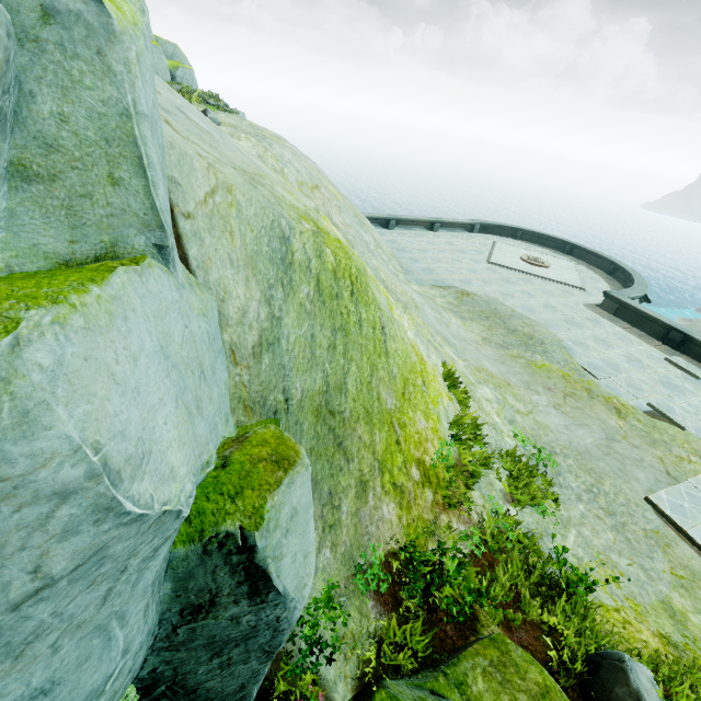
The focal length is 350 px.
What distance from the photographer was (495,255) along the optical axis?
22.9 meters

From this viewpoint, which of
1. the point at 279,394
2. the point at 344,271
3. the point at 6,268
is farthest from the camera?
the point at 344,271

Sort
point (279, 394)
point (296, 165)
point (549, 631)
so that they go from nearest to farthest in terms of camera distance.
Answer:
point (279, 394) → point (549, 631) → point (296, 165)

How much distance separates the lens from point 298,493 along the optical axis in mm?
2764

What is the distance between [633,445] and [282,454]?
1034cm

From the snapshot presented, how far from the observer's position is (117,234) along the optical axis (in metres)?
2.09

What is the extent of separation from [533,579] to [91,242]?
6.57 meters

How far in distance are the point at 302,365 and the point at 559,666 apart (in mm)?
4712

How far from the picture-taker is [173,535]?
82.1 inches

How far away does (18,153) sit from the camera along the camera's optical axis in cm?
175

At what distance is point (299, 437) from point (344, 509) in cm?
122

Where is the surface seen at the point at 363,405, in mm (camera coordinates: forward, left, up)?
(4742, -170, -748)

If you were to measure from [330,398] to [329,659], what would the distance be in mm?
2986

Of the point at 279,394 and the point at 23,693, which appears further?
the point at 279,394

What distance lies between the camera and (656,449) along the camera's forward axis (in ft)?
30.1

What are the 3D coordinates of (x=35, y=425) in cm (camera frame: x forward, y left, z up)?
(114, 102, -24)

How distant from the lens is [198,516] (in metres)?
2.36

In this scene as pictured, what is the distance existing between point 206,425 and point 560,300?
20091 millimetres

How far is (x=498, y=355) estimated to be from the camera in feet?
38.5

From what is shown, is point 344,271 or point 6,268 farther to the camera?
point 344,271

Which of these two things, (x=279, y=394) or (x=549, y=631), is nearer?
(x=279, y=394)

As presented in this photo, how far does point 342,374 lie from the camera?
14.8 feet

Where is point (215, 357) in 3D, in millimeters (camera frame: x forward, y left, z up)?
(3215, 1241, -65)
